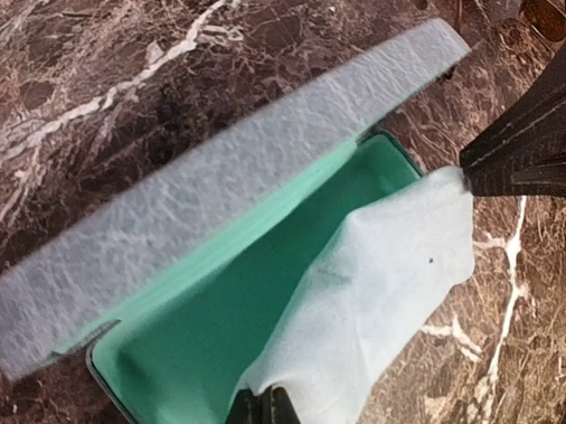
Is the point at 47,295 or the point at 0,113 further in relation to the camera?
the point at 0,113

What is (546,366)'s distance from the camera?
0.645 feet

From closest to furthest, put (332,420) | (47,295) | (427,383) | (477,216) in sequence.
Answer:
(47,295) → (332,420) → (427,383) → (477,216)

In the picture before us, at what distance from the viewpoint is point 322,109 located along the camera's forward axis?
83 mm

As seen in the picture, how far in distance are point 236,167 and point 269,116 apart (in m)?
0.014

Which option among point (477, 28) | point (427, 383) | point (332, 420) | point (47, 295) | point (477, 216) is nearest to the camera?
point (47, 295)

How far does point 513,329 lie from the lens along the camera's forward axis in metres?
0.193

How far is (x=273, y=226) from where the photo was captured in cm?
16.1

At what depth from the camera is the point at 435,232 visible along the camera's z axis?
5.32 inches

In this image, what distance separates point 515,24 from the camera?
10.82 inches

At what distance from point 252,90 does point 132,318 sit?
115 millimetres

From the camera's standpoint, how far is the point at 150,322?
136mm

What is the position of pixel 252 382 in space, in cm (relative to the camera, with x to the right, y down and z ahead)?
(-0.7, 4.3, 9.2)

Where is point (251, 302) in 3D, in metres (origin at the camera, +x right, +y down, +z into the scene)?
(-0.012, 0.036, 0.150)

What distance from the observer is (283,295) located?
0.508ft

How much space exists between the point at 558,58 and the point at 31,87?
0.701ft

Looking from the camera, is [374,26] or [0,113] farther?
[374,26]

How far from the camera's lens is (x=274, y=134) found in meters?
0.078

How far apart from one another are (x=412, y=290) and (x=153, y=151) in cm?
11.7

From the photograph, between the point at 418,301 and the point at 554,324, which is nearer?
the point at 418,301

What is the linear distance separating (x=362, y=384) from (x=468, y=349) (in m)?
0.090

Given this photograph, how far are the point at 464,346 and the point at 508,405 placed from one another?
0.058 m

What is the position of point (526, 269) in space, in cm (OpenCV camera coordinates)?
(15.2, 3.6, 20.6)
